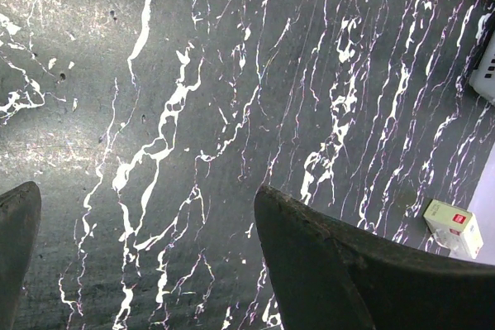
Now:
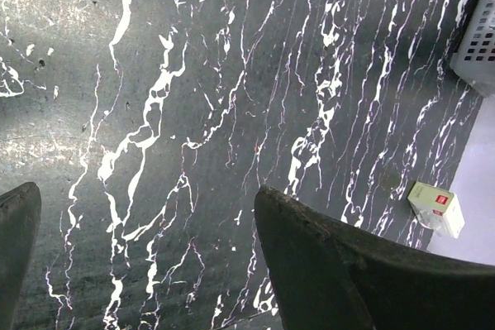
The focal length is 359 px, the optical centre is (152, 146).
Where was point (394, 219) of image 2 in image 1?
[409, 237]
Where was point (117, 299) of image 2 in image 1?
[127, 308]
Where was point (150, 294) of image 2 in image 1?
[160, 304]
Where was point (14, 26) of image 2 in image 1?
[38, 40]
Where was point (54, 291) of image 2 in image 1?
[66, 297]
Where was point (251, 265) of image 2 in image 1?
[261, 278]
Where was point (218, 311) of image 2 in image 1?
[227, 323]
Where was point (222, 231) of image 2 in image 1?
[233, 244]
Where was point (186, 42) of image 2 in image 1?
[202, 57]
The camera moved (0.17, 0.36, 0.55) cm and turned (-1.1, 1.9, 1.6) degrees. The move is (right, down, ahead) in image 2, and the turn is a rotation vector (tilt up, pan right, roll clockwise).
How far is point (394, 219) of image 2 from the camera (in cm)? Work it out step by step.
Match in image 1: (409, 237)
Lens distortion: small
With the camera's turn undone = (409, 237) rotated by (1.1, -1.9, -1.6) degrees = (393, 221)
Shift in y = 221 - 219 = 2 px, too small to triangulate
Depth by eye ≈ 57.4 cm
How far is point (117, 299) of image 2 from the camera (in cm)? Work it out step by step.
Match in image 1: (127, 308)
Lens distortion: small
With the camera's turn undone = (127, 308) rotated by (1.1, -1.9, -1.6) degrees = (120, 301)
Shift in x = 120 - 117 = 3 px, too small to triangulate
Depth by eye ≈ 29.1 cm
